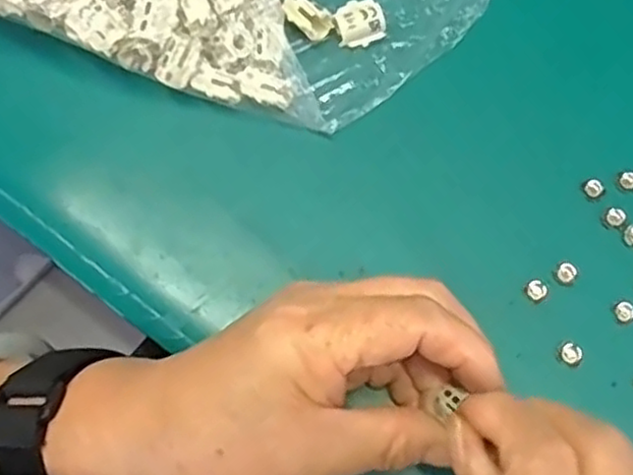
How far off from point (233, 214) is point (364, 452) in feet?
0.512

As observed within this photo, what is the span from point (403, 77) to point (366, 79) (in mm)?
17

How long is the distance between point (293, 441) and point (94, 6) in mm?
196

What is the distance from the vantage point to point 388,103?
312 millimetres

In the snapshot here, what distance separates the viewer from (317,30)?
12.54 inches

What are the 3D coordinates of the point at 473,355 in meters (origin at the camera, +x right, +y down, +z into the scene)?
(0.051, 0.038, 0.222)

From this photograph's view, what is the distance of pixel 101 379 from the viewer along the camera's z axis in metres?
0.254

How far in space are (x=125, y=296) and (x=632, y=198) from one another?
0.714 feet

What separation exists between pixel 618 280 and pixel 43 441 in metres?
0.224

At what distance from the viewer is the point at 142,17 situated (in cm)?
30.0

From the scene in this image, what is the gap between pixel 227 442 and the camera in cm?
22.0

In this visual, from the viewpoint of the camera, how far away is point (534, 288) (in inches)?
11.03

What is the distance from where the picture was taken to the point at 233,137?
12.87 inches

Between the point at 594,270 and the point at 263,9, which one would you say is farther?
the point at 263,9

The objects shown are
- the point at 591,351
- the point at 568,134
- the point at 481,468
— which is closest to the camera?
the point at 481,468

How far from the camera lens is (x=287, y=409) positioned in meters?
0.216

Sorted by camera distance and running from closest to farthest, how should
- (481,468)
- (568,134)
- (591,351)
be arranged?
1. (481,468)
2. (591,351)
3. (568,134)

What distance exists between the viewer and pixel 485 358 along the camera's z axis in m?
0.224

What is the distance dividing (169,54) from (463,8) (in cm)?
13.4

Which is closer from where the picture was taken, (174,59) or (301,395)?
(301,395)

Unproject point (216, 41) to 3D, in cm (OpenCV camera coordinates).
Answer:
(-4.4, -8.6, 31.0)

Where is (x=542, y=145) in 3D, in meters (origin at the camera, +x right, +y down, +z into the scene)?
(0.100, -0.041, 0.301)

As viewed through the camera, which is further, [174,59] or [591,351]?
[174,59]
